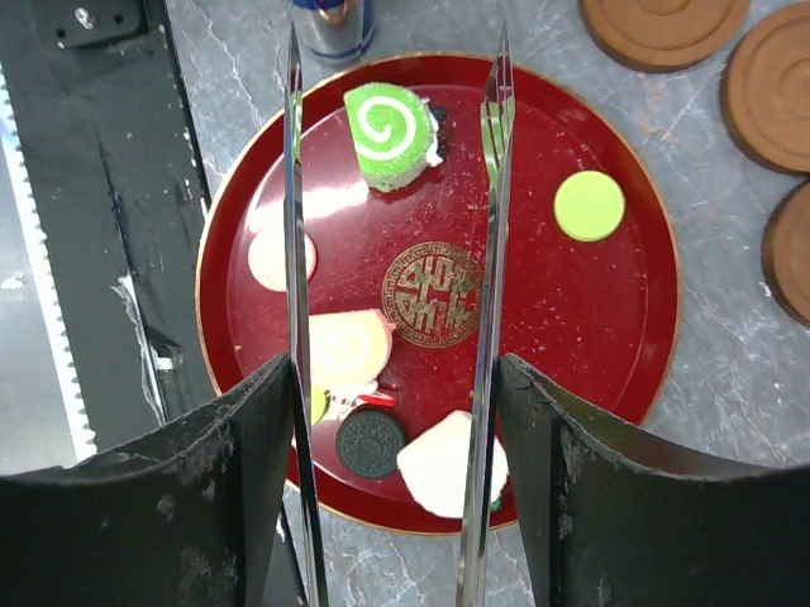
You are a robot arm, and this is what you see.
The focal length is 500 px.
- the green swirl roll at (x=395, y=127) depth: 0.30 m.
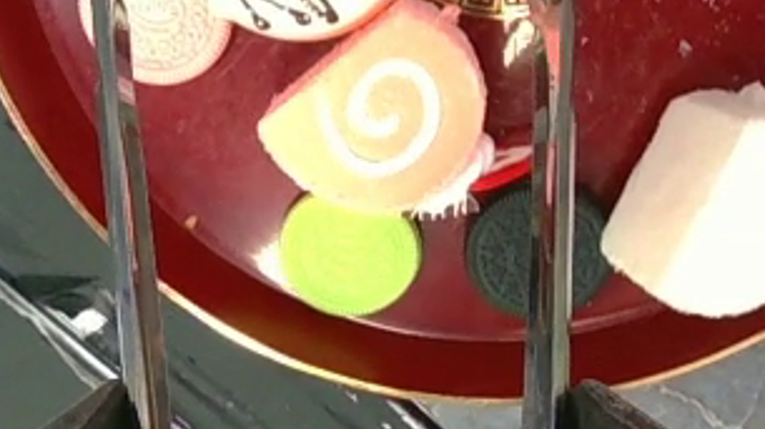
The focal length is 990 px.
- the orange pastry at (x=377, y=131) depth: 0.26 m.
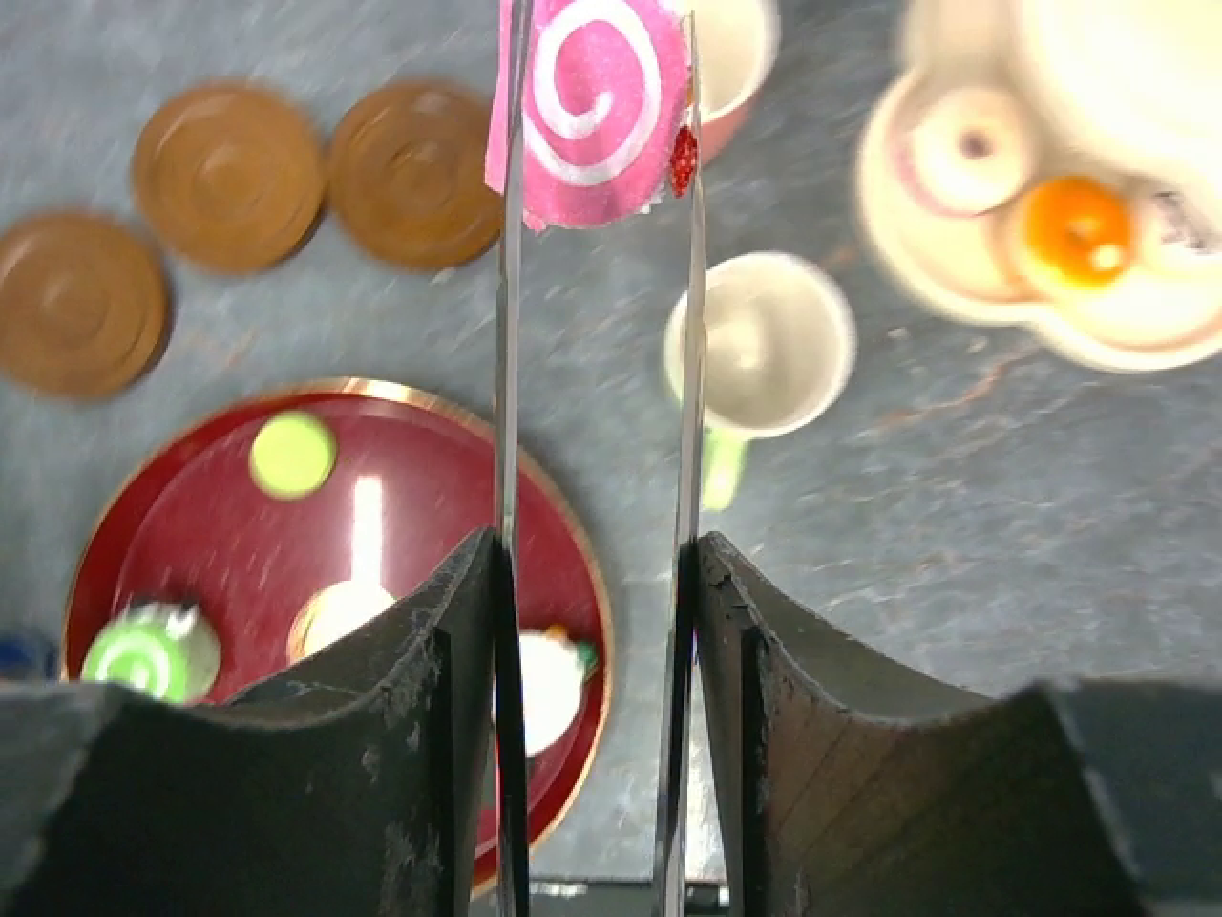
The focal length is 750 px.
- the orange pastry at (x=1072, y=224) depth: 0.40 m.
